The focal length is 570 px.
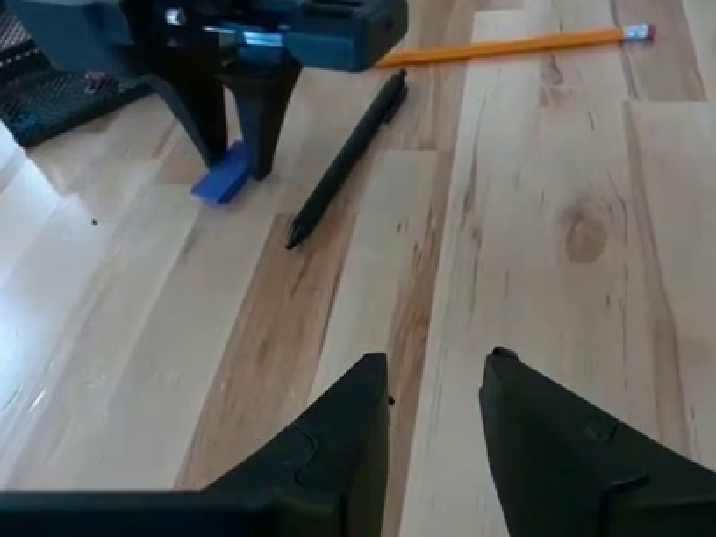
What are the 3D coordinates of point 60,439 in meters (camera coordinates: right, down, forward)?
(-0.120, 0.069, 0.234)

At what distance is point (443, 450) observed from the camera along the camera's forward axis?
0.663 feet

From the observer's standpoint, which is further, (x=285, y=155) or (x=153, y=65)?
(x=285, y=155)

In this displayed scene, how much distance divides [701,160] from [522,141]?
86 mm

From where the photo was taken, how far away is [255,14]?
0.245m

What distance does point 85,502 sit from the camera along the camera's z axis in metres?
0.036

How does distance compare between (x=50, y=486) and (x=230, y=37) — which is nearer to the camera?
(x=50, y=486)

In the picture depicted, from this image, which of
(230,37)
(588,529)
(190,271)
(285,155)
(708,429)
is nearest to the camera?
(588,529)

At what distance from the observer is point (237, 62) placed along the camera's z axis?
257 mm

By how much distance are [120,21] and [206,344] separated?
0.137 metres

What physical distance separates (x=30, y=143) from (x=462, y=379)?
308 mm

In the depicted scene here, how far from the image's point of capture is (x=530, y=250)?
25.0cm

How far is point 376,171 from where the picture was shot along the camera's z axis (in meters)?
0.300

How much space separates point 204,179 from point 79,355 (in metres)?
0.111

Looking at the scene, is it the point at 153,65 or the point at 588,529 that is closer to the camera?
the point at 588,529

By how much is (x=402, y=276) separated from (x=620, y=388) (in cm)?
10.1

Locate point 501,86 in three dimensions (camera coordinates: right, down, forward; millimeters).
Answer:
(83, -105, 325)

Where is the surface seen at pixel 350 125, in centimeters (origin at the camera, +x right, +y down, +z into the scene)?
(-0.4, -8.1, 32.6)

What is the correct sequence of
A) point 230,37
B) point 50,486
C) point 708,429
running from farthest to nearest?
point 230,37 > point 50,486 > point 708,429

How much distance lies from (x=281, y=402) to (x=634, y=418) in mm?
132

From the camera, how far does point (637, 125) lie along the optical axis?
0.287m

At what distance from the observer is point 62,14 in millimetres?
241

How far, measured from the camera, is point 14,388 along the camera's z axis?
254 mm
